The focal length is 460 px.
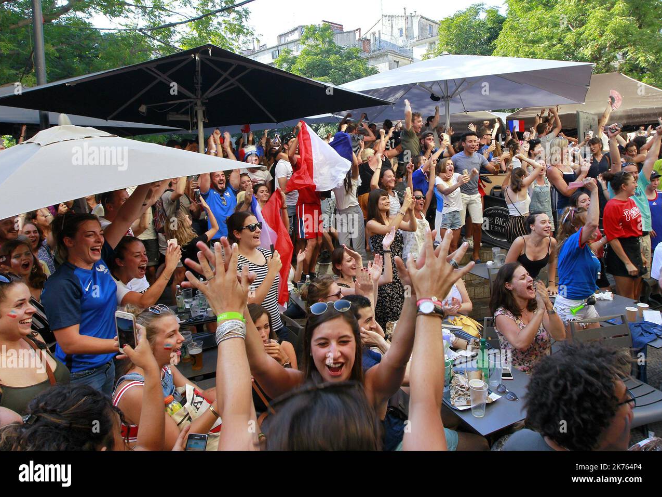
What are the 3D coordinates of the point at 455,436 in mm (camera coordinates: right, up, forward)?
(799, -1204, 2941)

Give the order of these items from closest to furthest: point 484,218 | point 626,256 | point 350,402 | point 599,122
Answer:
point 350,402, point 626,256, point 484,218, point 599,122

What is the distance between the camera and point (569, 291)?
16.1 feet

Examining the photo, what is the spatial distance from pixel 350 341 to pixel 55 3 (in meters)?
12.8

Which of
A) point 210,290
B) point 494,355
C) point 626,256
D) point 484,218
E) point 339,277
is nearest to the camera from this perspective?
point 210,290

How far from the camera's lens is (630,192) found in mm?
5847

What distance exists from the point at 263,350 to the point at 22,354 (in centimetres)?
157

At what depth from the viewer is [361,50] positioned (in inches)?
1416

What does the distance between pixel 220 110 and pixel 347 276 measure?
8.78ft

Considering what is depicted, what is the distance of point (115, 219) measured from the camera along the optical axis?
3753 millimetres

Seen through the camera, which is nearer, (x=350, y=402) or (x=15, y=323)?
(x=350, y=402)

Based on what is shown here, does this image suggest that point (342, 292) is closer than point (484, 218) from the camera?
Yes

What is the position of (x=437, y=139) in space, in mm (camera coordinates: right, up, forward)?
(2222, 2260, 9527)

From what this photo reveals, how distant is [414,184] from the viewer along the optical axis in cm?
783

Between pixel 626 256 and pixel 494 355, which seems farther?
pixel 626 256

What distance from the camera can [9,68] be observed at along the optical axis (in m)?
10.0

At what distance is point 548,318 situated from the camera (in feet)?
12.6

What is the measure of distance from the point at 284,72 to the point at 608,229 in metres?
4.65

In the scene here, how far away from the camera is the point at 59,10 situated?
10637 mm

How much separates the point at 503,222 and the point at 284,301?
185 inches

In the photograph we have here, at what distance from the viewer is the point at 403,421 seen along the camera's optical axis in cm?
248

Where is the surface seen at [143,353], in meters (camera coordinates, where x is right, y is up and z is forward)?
(-0.85, -0.47, 2.06)

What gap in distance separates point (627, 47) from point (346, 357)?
835 inches
